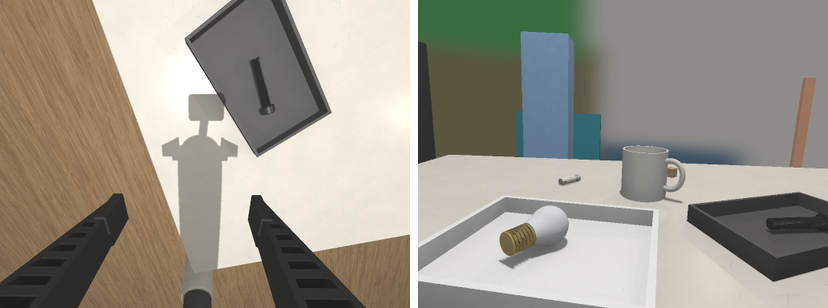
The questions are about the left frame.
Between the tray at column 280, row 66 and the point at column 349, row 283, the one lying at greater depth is the point at column 349, row 283.
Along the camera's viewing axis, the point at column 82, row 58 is 108.4 cm out.
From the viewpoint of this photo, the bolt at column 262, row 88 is 28.5 cm away.
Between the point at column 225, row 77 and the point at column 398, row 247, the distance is 254.9 cm.
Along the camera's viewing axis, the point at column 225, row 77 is 29.4 cm out.
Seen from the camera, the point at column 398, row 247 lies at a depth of 164.7 cm.
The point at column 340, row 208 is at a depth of 39.1 cm.
